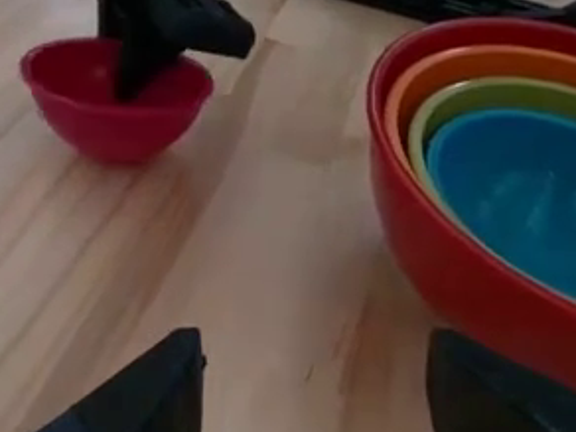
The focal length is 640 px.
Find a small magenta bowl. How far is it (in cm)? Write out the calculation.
Pixel: (113, 113)
Endpoints: (23, 81), (194, 121)
Span in pixels = sqrt((194 - 23)^2 + (121 - 81)^2) = 176 px
Physical span: about 10.2 cm
Depth = focal length * physical span / span in pixels = 640 * 10.2 / 176 = 37.1 cm
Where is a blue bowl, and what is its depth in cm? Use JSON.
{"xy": [561, 204], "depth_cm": 39.1}
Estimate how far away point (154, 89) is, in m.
0.41
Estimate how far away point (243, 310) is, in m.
0.35
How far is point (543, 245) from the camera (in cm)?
38.2
